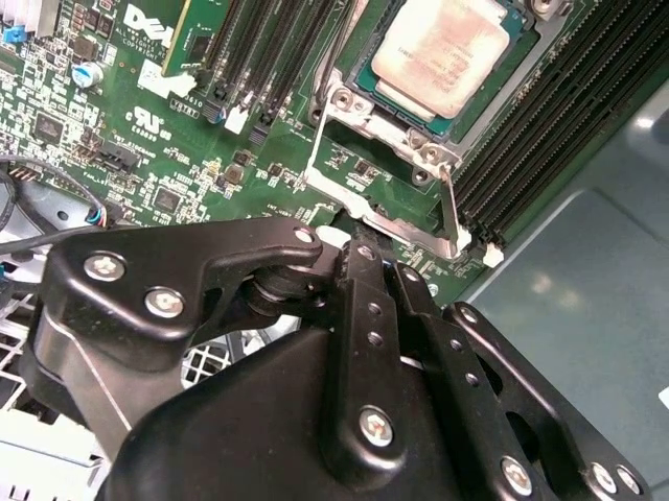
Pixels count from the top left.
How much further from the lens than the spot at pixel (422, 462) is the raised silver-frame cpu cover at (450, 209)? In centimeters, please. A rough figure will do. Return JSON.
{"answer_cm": 12}
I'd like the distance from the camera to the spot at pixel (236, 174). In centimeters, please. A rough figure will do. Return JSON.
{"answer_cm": 20}
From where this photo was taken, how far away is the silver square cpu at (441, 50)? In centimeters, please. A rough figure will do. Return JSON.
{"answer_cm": 16}
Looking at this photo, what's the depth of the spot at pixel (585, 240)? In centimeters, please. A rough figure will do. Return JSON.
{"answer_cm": 18}
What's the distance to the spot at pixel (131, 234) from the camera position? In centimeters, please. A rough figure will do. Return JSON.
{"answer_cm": 8}
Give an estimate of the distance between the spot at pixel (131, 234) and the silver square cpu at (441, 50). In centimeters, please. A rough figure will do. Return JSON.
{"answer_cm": 14}
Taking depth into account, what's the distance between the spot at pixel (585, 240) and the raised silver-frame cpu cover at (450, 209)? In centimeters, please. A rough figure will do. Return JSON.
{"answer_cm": 6}
